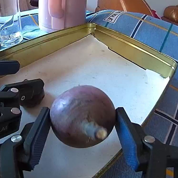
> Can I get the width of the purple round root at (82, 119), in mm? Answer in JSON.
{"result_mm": 48}
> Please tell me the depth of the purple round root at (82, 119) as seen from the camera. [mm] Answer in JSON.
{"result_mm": 89}
